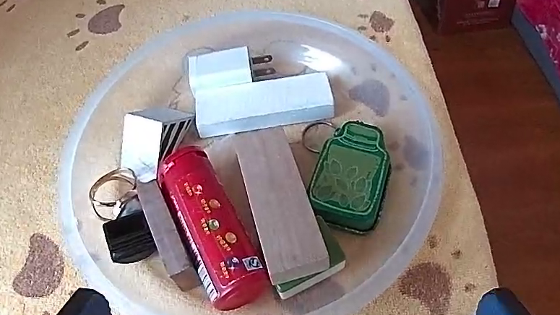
What width must the gripper clear to close on the green jar-shaped keychain? Round it.
Answer: Close to 4 centimetres.
distance camera the wooden block
Round it.
Answer: It's 23 centimetres away.
Need depth of the red tube from the camera. Round it.
Answer: About 22 centimetres from the camera.
